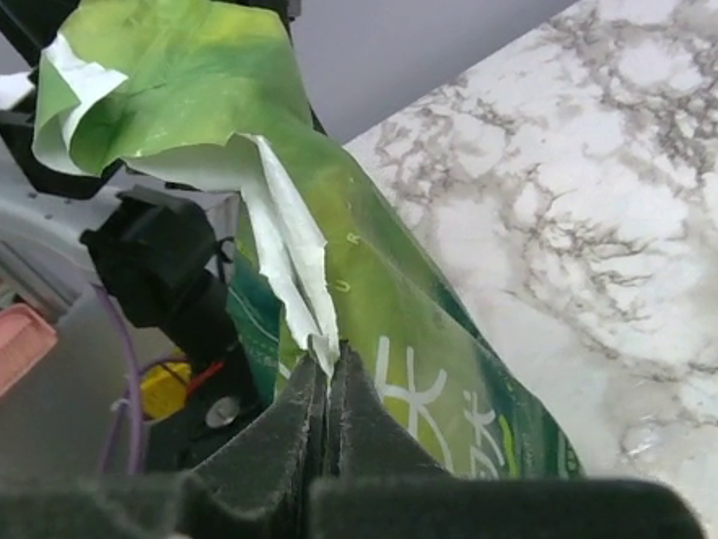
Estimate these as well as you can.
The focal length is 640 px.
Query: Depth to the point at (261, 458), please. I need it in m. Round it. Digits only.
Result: 0.09
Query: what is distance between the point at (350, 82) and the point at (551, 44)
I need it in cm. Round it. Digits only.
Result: 22
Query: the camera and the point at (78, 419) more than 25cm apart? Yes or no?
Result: yes
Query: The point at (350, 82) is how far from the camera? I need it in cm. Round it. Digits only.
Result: 75
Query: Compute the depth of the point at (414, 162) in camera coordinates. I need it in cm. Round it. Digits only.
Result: 63
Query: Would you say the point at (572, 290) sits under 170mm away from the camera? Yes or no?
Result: no
